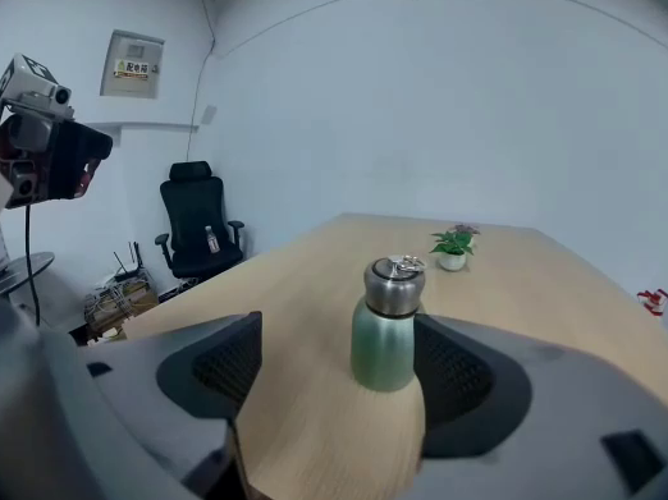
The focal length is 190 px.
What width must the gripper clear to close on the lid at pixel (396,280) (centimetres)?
4.8
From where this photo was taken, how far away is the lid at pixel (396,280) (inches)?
5.9
